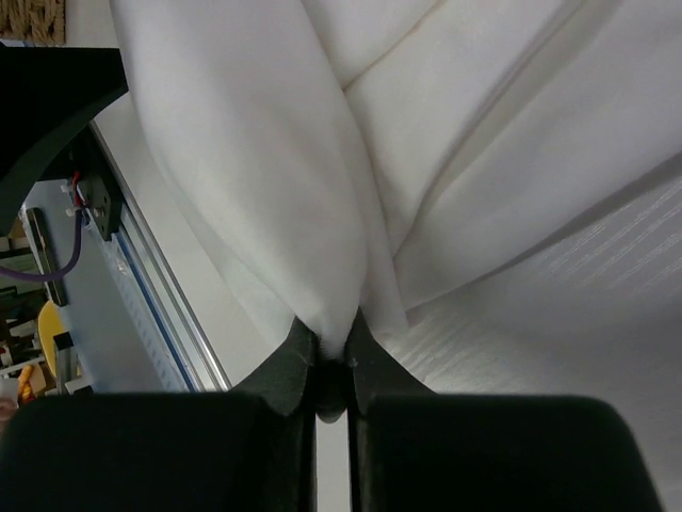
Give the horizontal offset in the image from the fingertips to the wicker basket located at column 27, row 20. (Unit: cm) 26.0 cm to the left, more or less.
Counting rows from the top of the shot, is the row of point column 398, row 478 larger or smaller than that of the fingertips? The row number is larger for point column 398, row 478.
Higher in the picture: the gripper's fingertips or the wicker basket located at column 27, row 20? The wicker basket located at column 27, row 20 is higher in the picture.
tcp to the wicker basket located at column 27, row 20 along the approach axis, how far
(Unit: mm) About 299 mm along the axis.
